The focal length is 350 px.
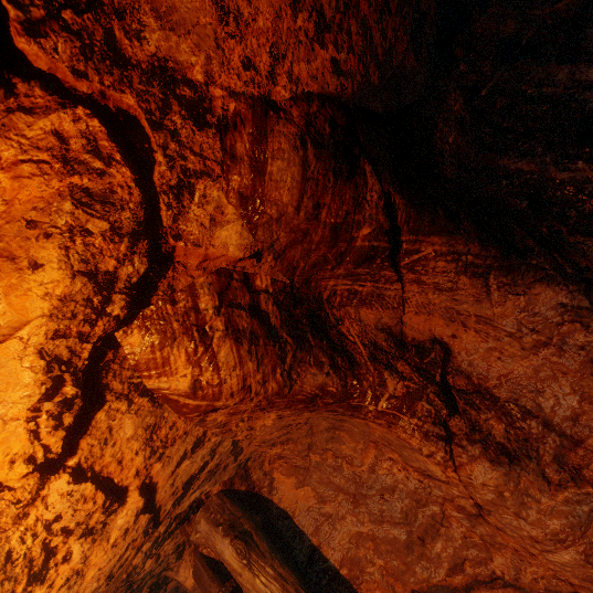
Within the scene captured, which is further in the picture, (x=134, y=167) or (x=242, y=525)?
(x=242, y=525)

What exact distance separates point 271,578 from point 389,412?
145cm

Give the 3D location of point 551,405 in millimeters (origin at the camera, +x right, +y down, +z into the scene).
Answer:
(1509, 643, 2121)

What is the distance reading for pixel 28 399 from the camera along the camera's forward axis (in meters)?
1.43

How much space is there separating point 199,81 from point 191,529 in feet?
10.1

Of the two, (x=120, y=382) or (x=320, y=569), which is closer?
(x=120, y=382)

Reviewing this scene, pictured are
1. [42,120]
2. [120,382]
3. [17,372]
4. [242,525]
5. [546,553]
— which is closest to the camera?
[42,120]

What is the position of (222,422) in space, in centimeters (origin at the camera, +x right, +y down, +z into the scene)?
(-49, 83, 235)

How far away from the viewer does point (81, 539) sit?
1900 mm

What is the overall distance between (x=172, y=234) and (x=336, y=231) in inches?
33.7

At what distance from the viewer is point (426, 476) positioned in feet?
7.88

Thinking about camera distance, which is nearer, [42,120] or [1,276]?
[42,120]

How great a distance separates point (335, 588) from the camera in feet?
8.88

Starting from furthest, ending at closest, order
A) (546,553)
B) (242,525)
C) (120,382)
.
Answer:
1. (242,525)
2. (546,553)
3. (120,382)

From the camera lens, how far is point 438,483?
92.6 inches

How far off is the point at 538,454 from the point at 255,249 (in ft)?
6.61

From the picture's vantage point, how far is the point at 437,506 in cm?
242

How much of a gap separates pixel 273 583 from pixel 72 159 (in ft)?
9.20

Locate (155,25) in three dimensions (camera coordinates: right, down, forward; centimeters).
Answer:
(-44, -85, 108)

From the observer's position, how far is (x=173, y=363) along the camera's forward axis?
5.72ft

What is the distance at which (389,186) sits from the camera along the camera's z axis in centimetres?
193

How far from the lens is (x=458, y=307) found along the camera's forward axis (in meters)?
2.25

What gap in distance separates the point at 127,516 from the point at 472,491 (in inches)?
80.4
